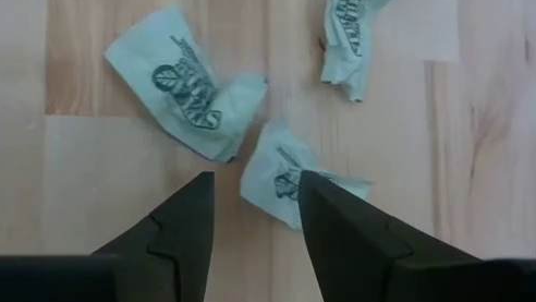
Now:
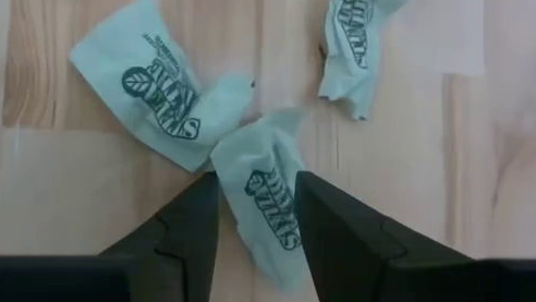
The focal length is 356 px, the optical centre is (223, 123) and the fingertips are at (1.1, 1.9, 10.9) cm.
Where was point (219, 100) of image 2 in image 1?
[237, 95]
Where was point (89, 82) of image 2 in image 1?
[123, 77]
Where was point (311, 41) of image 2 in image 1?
[311, 33]
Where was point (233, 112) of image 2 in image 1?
[249, 105]
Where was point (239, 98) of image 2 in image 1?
[254, 93]
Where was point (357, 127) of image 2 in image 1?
[354, 108]
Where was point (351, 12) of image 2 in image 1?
[346, 7]
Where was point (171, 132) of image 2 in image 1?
[195, 123]
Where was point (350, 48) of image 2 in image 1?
[346, 39]
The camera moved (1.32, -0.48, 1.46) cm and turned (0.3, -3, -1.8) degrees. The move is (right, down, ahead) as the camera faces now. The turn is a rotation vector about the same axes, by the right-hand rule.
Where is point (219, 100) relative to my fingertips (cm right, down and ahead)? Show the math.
Match in image 1: (237, 95)
Lens distortion: small
With the camera's turn undone = (237, 95) rotated by (-0.3, 3, 1.8) degrees = (257, 98)
Parallax in x = 257 - 219 = 38 px
Pixels from centre = 257 - 223 = 34 px
Depth = (focal length * move right - pixels from centre * move ahead) / parallax = (356 * 1.32 - 34 * 1.46) / 38 = (469.92 - 49.64) / 38 = 420.28 / 38 = 11.1 cm
Right of the camera = (x - centre x) * depth / focal length = (219 - 223) * 11.1 / 356 = -0.1 cm
Down from the camera = (y - centre y) * depth / focal length = (100 - 123) * 11.1 / 356 = -0.7 cm
From the fingertips = (right, down, depth) - fingertips = (-0.1, -0.7, 11.1) - (1.1, 1.9, 10.9) = (-1.2, -2.6, 0.2) cm
Between the fingers? no
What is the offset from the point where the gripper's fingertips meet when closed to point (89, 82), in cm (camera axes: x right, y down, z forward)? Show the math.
Match in image 1: (123, 77)
Lens distortion: small
With the camera's turn undone = (123, 77) rotated by (-0.3, 3, 1.8) degrees = (144, 77)
Parallax in x = 144 - 89 = 55 px
Pixels from centre = 144 - 223 = -79 px
Depth = (focal length * move right - pixels from centre * move ahead) / parallax = (356 * 1.32 - (-79) * 1.46) / 55 = (469.92 - (-115.34)) / 55 = 585.26 / 55 = 10.6 cm
Right of the camera = (x - centre x) * depth / focal length = (89 - 223) * 10.6 / 356 = -4.0 cm
Down from the camera = (y - centre y) * depth / focal length = (82 - 123) * 10.6 / 356 = -1.2 cm
From the fingertips = (right, down, depth) - fingertips = (-4.0, -1.2, 10.6) - (1.1, 1.9, 10.9) = (-5.1, -3.1, -0.3) cm
Between the fingers? no
